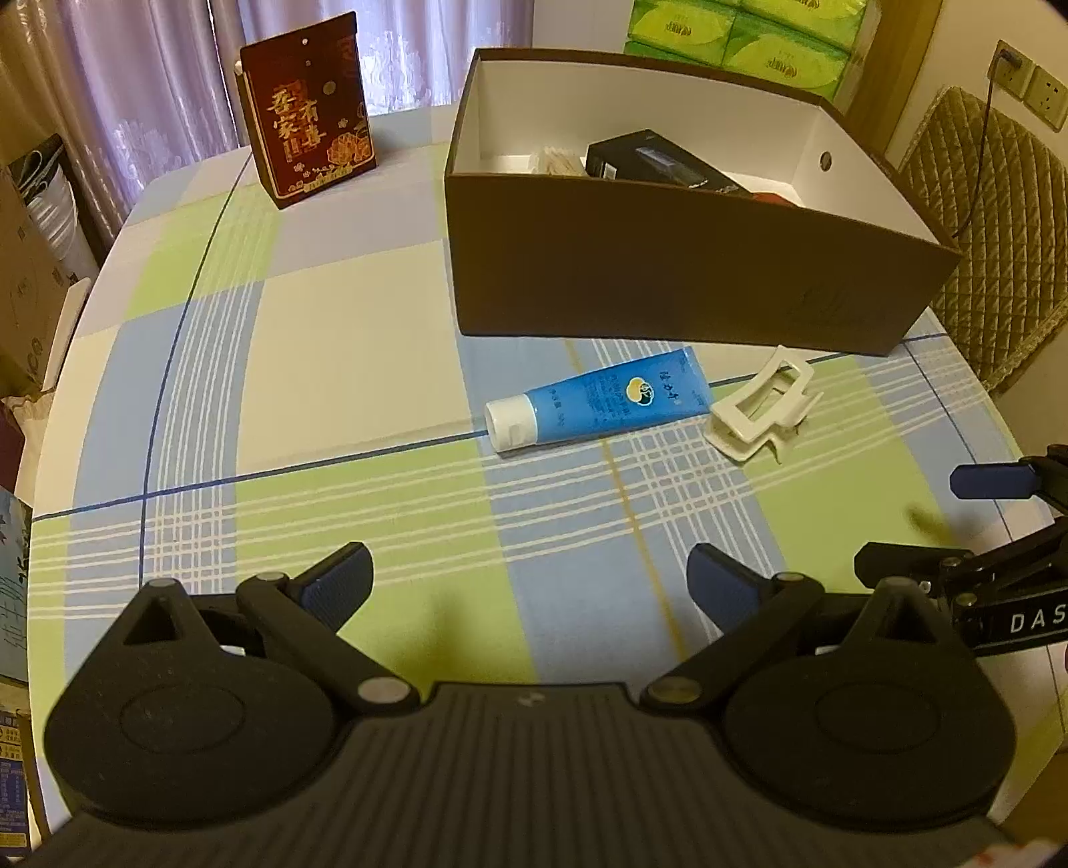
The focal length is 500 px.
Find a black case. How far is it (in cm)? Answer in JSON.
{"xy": [658, 164], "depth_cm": 36.3}
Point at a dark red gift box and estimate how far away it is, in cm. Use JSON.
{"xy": [307, 115], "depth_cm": 32.5}
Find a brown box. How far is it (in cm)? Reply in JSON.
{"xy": [667, 280], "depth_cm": 27.3}
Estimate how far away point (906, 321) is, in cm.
29.1
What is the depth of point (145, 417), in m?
0.271
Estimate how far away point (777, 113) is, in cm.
37.5
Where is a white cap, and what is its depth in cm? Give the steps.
Position in the image: (513, 424)
Edge pixels: (506, 398), (517, 448)
Size in the image = sqrt((517 - 506)^2 + (448 - 398)^2) = 51 px
Real size: about 2.7 cm
Distance from the camera = focal length * real size / size in the image = 500 * 2.7 / 51 = 26.5 cm
